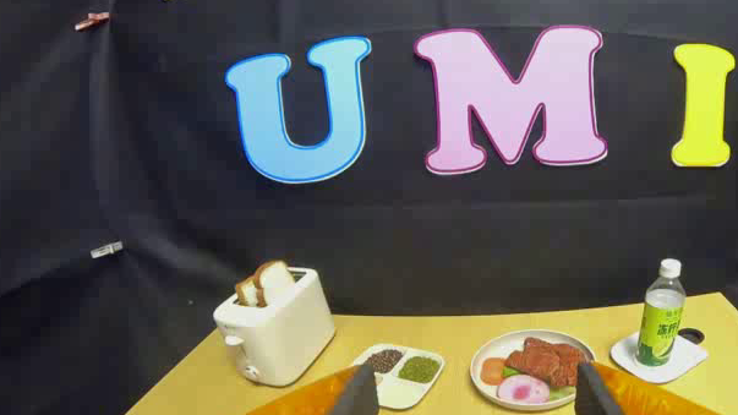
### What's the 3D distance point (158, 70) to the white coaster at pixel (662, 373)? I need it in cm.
about 128.4 cm

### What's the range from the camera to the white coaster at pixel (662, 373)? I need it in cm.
about 42.9 cm

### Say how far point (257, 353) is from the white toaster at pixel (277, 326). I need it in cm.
about 6.6 cm

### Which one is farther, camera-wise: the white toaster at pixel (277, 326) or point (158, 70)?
point (158, 70)

